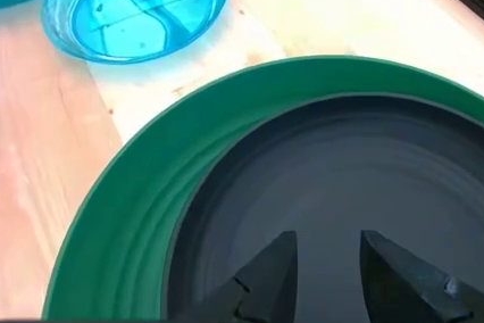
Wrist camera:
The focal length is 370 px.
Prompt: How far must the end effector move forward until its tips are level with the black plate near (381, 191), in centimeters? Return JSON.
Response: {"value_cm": 8.0}

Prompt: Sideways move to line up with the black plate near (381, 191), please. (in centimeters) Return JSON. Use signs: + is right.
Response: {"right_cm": 3.6}

